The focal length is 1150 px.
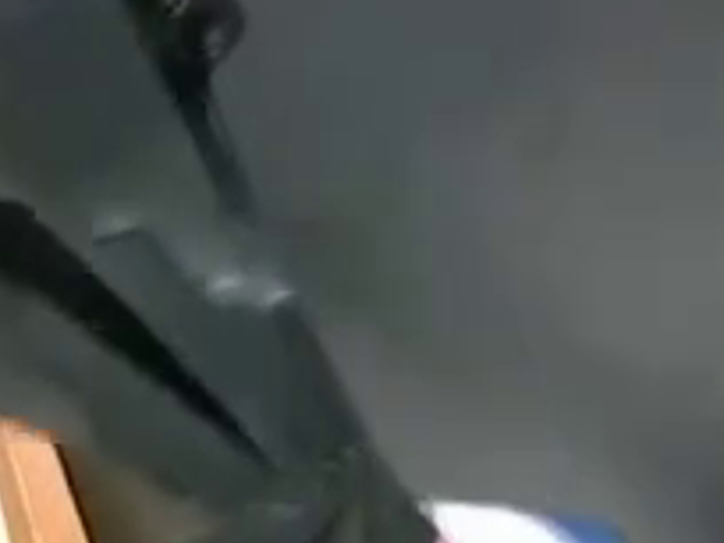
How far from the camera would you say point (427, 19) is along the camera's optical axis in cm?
33.2

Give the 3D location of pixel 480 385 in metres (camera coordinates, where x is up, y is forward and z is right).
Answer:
(-0.024, 0.245, 0.026)

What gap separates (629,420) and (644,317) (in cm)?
2.2

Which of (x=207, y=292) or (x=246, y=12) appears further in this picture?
(x=246, y=12)

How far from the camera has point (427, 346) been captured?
0.866 ft

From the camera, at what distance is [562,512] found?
0.701 ft

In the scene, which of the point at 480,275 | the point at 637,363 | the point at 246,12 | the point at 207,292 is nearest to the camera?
the point at 207,292

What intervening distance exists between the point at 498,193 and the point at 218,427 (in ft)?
0.522

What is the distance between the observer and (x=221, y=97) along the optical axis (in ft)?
1.311

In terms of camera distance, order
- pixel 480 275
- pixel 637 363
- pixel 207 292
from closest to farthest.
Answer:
1. pixel 207 292
2. pixel 637 363
3. pixel 480 275

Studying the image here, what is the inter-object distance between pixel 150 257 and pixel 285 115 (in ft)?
0.811

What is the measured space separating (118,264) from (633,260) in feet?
0.443

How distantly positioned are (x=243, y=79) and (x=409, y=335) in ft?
0.514

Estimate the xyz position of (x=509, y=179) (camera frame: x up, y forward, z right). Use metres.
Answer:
(0.022, 0.271, 0.035)

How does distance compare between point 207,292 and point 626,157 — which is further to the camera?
point 626,157

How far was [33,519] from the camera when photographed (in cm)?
31.8

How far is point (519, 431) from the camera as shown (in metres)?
0.231

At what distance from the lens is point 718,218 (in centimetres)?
22.0

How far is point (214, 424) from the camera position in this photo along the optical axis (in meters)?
0.124

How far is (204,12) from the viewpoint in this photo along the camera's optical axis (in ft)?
0.501

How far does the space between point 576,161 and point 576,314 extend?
4.1cm

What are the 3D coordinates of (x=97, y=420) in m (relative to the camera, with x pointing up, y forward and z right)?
(-0.016, 0.123, -0.027)
